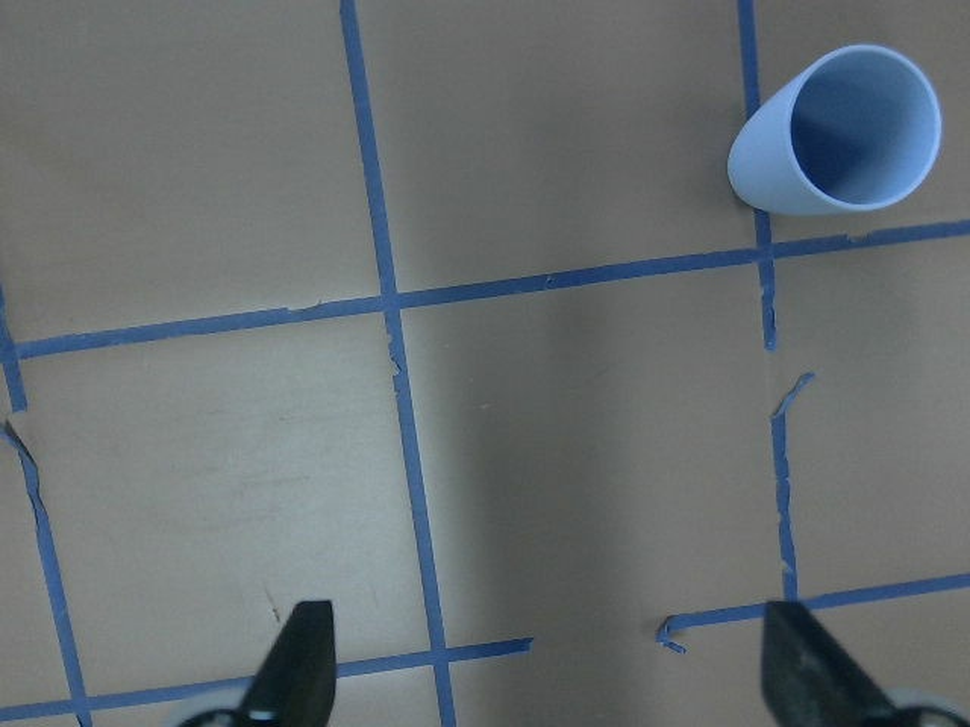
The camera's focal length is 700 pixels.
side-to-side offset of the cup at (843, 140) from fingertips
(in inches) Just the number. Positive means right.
+7.5
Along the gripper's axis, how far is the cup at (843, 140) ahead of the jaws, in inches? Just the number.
10.2
